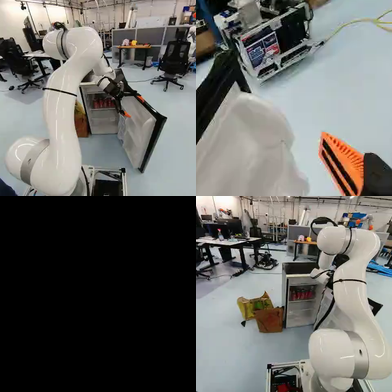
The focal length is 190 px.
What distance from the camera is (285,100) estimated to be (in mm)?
1376

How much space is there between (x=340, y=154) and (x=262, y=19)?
1484mm

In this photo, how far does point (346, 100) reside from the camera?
4.242 ft

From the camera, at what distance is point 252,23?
1405mm

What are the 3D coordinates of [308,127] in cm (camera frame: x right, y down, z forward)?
(7.4, 17.0, 117.8)

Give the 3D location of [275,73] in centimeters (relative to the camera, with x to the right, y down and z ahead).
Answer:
(-14.5, -19.5, 154.0)

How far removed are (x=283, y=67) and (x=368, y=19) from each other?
94.1cm

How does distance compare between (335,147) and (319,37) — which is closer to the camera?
(335,147)

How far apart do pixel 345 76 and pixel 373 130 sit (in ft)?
1.480

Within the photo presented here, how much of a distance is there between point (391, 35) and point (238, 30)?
1154 mm

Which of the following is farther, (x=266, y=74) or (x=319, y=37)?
(x=319, y=37)

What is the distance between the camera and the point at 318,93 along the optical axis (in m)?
1.366

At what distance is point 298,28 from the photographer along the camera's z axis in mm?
1459

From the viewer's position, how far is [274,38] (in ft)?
4.543

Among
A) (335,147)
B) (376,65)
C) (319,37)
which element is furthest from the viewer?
(319,37)

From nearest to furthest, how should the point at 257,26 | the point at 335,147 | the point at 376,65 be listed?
the point at 335,147 < the point at 257,26 < the point at 376,65

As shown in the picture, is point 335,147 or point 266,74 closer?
point 335,147

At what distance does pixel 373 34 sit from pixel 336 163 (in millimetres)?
1775

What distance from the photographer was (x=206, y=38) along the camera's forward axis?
1931 mm

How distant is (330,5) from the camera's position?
2.324m

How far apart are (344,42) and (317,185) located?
1.224 m

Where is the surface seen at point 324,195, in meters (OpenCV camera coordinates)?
(0.120, 0.410, 0.878)

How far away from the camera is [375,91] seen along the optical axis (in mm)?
1305
